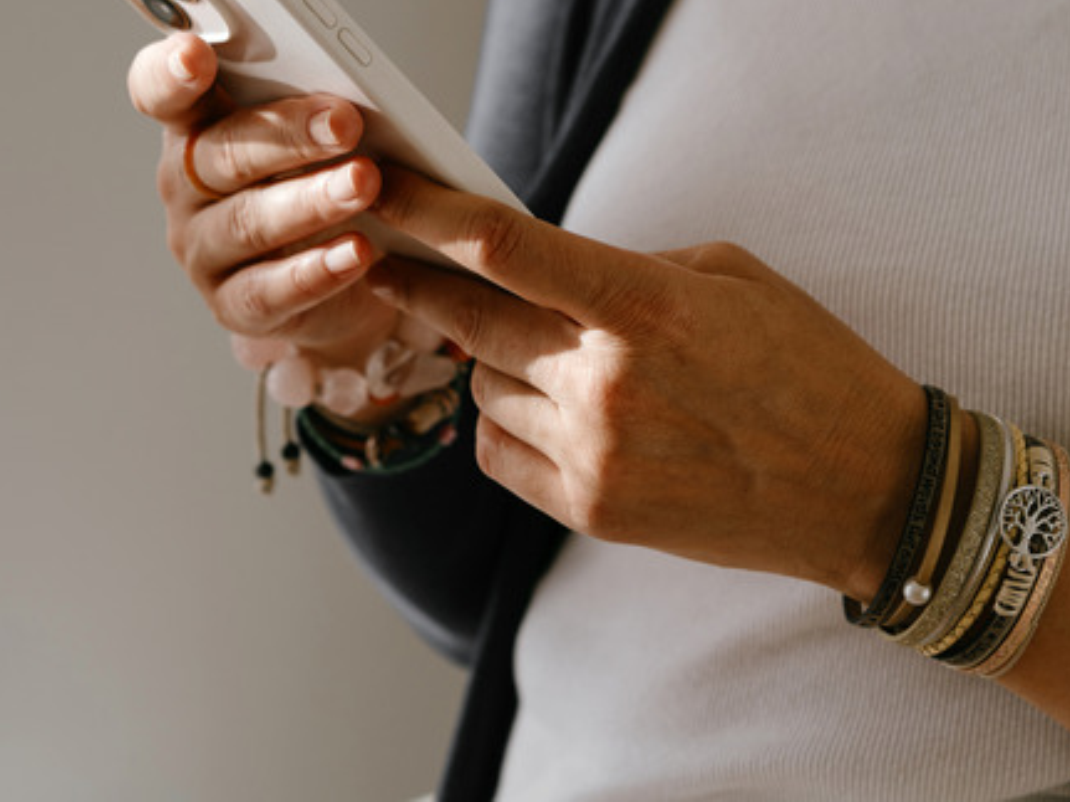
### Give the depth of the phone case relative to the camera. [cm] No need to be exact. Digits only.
43

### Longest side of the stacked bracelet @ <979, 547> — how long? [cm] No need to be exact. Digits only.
7

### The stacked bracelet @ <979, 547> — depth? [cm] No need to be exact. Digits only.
47

